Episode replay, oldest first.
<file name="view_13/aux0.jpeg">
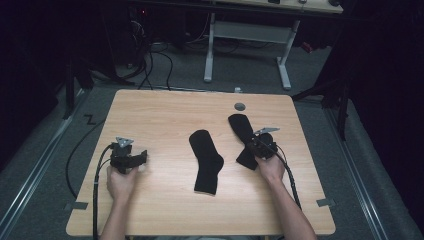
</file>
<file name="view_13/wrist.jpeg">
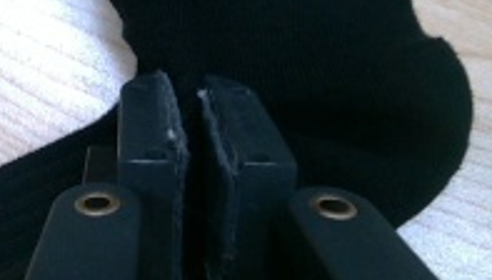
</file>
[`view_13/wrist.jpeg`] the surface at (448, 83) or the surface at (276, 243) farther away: The surface at (448, 83).
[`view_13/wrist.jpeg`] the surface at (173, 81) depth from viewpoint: 9.8 cm.
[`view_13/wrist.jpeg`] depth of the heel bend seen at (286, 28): 10.8 cm.
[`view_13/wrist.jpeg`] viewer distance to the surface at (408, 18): 11.4 cm.
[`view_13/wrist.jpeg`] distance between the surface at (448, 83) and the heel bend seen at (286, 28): 3.1 cm.
